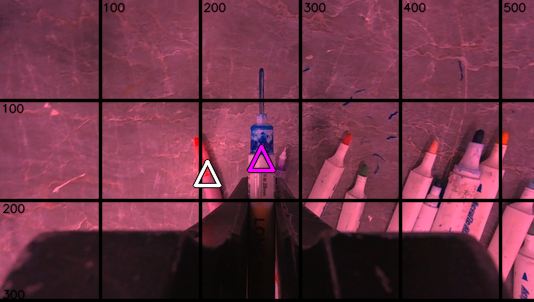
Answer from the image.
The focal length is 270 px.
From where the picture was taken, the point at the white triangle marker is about 18.2 centimetres away.
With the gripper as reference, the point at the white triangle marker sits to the left.
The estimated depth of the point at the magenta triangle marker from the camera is 11.0 centimetres.
